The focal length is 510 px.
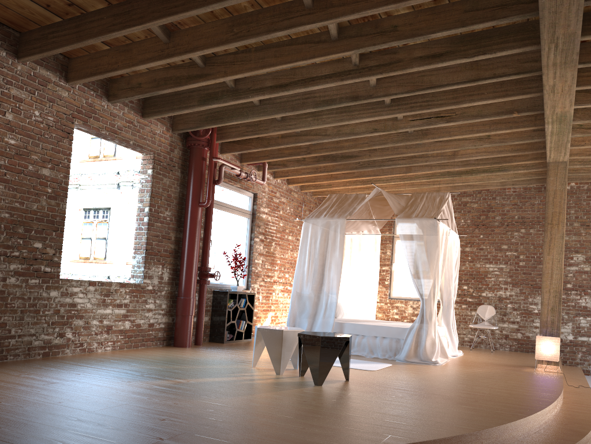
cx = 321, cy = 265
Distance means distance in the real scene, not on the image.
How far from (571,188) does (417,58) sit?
613 cm

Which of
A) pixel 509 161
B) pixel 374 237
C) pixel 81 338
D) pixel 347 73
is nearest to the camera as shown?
pixel 347 73

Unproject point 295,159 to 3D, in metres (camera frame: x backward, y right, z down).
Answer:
(-9.17, -0.47, -1.91)

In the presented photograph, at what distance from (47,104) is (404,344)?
547 centimetres

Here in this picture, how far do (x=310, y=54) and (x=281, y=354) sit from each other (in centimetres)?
312

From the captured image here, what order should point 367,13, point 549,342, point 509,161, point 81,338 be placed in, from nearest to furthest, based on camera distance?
point 367,13 → point 81,338 → point 549,342 → point 509,161

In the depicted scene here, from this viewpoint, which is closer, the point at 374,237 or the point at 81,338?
the point at 81,338

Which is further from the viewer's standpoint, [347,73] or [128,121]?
[128,121]

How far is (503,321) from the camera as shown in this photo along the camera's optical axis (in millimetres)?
10299

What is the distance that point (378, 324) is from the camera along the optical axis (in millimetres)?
7898

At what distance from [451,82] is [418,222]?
2.33 meters

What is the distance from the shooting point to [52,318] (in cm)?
573

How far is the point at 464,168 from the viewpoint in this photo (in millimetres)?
9076

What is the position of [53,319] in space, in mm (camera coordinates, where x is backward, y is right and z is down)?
(-5737, -3005, 600)

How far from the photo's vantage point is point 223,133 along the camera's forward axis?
25.3 feet

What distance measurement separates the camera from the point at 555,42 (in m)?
4.25

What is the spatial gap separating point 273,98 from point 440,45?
2.36m

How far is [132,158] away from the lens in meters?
21.5

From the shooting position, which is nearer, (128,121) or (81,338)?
(81,338)

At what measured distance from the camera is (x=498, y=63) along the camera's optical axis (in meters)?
5.51

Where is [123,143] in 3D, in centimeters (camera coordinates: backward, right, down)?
(-665, -258, -160)

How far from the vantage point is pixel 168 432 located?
3.12 m

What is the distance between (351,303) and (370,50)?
225 inches
